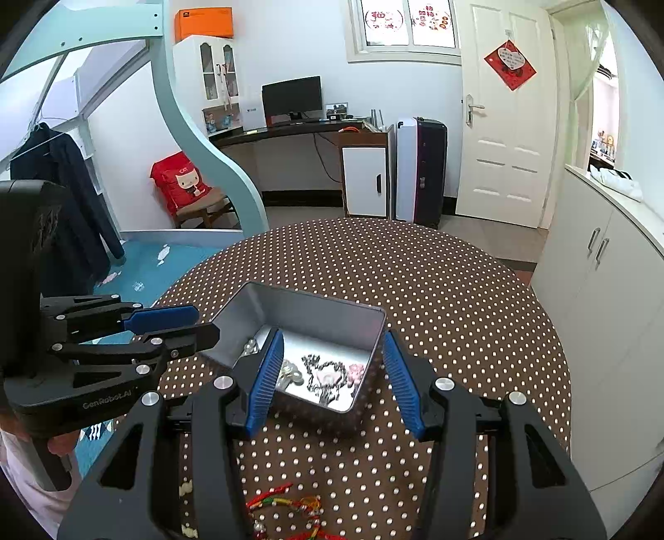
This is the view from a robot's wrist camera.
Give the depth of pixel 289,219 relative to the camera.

221.4 centimeters.

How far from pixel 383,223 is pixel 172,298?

39.3 centimeters.

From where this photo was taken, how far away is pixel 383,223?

46.9 centimeters.

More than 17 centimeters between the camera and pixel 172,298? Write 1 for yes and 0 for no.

1

